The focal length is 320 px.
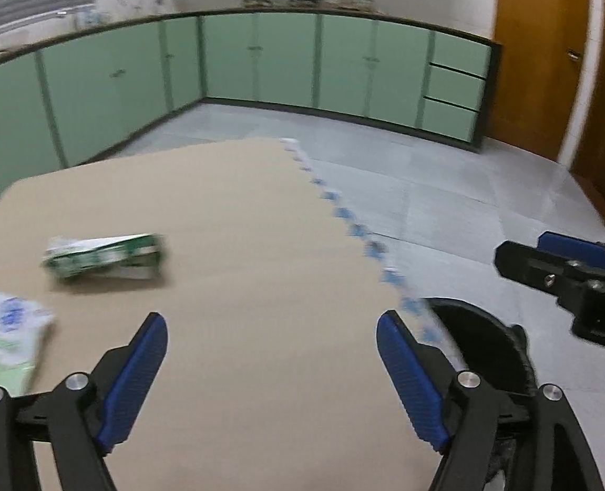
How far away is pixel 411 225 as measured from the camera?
1.226 meters

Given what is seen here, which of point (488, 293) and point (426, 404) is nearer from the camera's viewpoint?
point (426, 404)

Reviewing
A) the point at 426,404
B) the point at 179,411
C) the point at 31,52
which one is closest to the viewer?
the point at 426,404

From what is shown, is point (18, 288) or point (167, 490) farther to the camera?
point (18, 288)

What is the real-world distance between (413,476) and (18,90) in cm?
171.9

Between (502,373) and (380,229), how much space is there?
0.764 m

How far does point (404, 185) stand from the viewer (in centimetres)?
146.0

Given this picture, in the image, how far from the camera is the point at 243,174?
44.6 centimetres

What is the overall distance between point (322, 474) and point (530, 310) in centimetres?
107.6

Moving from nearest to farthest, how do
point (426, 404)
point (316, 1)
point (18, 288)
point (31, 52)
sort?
point (426, 404)
point (18, 288)
point (31, 52)
point (316, 1)

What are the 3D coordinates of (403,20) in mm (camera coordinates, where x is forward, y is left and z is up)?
(1509, -640, 1318)

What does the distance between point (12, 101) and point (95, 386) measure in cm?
159.3

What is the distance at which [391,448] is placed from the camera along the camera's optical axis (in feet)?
0.625

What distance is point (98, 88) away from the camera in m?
1.313

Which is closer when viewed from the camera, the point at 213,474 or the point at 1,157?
the point at 213,474

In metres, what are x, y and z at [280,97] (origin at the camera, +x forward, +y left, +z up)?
(2.099, 0.141, 1.039)

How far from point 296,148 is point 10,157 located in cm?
140.1

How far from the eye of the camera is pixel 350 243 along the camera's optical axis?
347 millimetres

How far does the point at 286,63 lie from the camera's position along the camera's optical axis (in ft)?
6.291

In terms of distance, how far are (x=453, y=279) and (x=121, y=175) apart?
39.71 inches

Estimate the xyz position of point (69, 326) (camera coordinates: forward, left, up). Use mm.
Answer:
(234, 213, -80)

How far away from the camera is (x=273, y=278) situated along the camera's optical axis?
0.306m

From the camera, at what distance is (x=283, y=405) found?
0.697 ft
